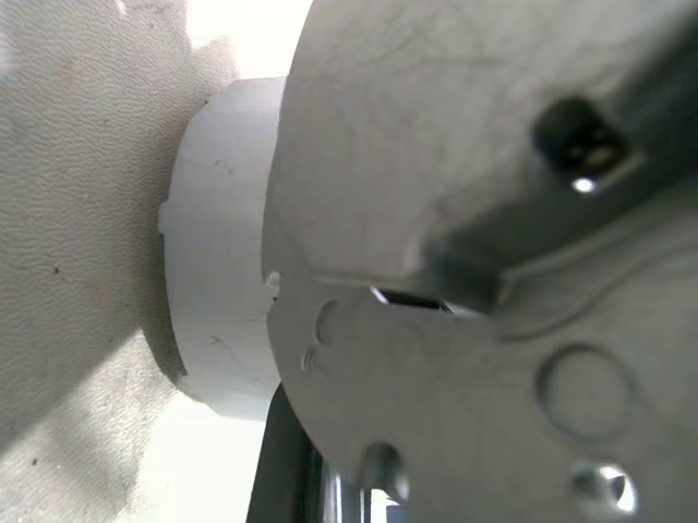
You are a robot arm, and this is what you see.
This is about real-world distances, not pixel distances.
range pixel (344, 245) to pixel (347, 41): 4.1 cm
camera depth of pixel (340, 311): 8.5 cm
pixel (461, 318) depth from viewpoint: 7.8 cm
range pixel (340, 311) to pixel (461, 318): 2.3 cm
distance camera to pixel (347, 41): 8.4 cm
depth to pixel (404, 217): 7.8 cm
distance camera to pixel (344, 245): 8.3 cm
